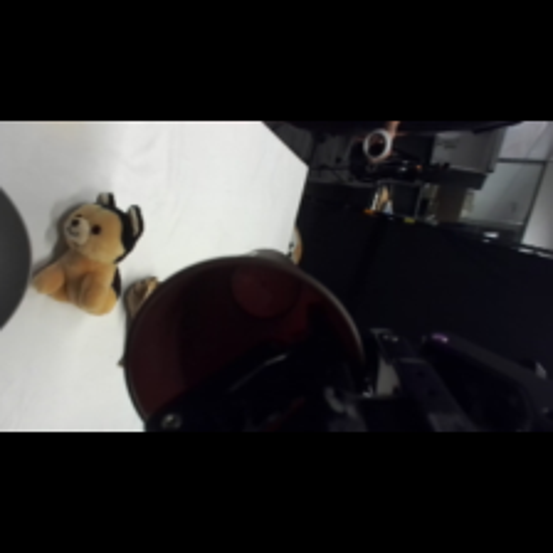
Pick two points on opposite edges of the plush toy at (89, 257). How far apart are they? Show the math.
True span ≈ 11.4 cm
Edges: (68, 303), (115, 205)
Apparent span = √((115 - 68)² + (303 - 205)²) = 109 px
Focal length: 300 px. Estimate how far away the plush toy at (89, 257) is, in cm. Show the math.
Distance from the camera = focal length × true span / apparent span = 300 × 11.4 / 109 = 31.4 cm
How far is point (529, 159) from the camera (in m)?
3.682
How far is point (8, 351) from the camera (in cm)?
30.6
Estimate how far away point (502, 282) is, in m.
1.790
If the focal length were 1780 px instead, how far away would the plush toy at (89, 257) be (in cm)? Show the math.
Distance from the camera = focal length × true span / apparent span = 1780 × 11.4 / 109 = 186.2 cm
